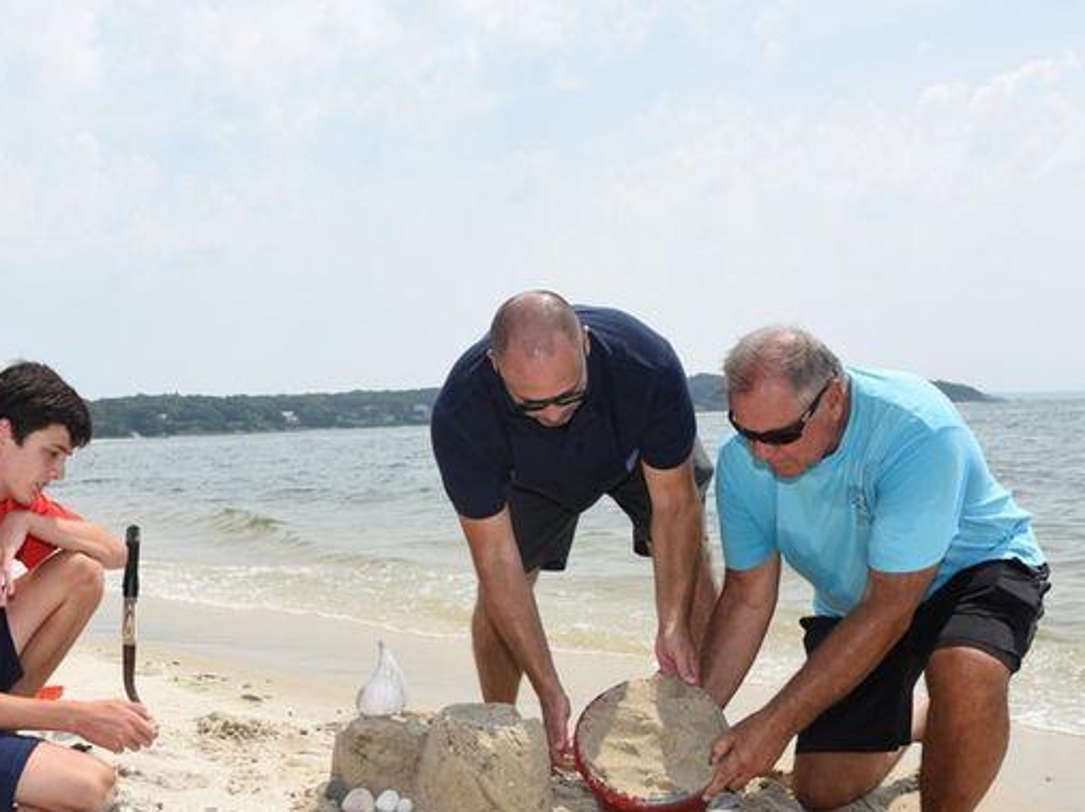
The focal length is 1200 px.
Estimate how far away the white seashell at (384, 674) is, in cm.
354.9
